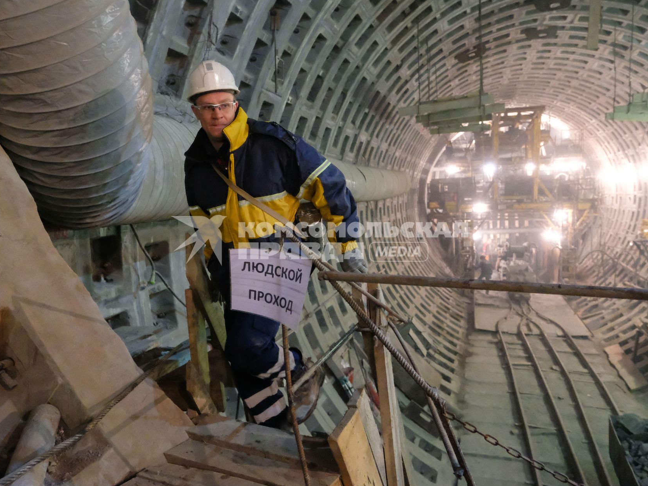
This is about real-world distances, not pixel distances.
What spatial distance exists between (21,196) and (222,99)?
1.19 metres

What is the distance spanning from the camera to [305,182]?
8.71 feet

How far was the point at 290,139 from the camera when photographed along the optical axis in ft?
8.67

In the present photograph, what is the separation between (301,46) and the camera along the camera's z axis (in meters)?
6.29

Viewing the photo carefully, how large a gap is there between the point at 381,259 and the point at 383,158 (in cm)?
306

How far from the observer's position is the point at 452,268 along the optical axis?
1936 centimetres

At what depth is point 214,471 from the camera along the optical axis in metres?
2.00

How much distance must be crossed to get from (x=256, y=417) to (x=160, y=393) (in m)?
0.62

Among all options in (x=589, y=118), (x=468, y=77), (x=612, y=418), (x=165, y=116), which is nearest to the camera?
(x=165, y=116)

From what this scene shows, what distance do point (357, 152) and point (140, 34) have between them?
23.3 feet

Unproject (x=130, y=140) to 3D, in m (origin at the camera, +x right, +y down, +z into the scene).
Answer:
(-1.09, -0.58, 2.44)

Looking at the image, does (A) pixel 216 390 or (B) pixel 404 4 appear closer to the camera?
(A) pixel 216 390

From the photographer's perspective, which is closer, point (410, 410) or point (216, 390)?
point (216, 390)

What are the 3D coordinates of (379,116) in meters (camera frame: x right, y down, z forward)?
(1.39, -3.19, 10.93)

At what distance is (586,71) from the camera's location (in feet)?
44.6

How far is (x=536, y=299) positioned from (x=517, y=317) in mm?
2456

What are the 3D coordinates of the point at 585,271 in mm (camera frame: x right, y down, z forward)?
(11166, 1195, 18707)

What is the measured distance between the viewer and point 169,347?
376 centimetres

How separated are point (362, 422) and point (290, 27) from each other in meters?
5.44

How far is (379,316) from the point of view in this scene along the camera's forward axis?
2.44 m

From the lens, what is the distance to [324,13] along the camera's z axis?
626 cm

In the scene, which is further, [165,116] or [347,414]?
[165,116]

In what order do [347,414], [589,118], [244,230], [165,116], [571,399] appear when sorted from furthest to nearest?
[589,118] → [571,399] → [165,116] → [244,230] → [347,414]
